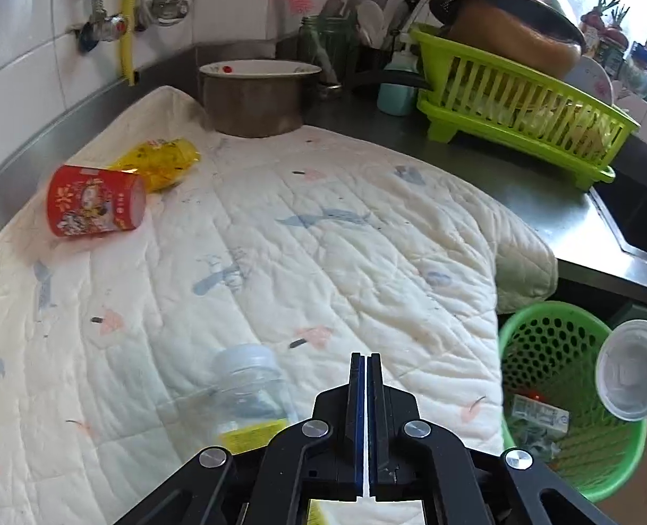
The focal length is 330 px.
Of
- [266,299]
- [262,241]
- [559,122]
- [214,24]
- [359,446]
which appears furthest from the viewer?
[214,24]

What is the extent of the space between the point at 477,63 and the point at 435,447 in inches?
19.28

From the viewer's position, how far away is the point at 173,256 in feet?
0.93

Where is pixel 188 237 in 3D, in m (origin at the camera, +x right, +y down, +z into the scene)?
(-0.132, -0.025, 0.302)

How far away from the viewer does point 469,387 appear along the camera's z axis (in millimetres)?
211

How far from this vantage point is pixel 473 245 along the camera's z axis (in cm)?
30.7

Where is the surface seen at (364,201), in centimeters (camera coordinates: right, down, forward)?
(4.3, -6.6, 34.8)

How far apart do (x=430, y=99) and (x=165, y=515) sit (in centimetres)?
54.3

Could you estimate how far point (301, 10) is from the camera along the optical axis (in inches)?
18.02

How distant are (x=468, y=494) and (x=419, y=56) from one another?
2.030 ft

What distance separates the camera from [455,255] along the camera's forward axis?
299 mm

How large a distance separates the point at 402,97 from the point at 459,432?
54.1 cm

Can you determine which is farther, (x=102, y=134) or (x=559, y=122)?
(x=559, y=122)

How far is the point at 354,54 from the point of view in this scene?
0.56m

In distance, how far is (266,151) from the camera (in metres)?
0.41

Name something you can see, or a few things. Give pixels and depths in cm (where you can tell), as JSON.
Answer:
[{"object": "clear juice bottle", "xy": [251, 393]}, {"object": "yellow wrapper", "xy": [160, 168], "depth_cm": 32.6}, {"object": "red cup", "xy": [94, 200], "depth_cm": 26.1}, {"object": "green dish rack", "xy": [516, 107], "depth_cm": 40.9}, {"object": "lid", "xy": [633, 378], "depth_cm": 17.6}, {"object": "white quilt", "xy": [267, 255], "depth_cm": 28.9}]

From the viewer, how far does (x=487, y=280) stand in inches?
11.22

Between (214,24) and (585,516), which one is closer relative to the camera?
(585,516)
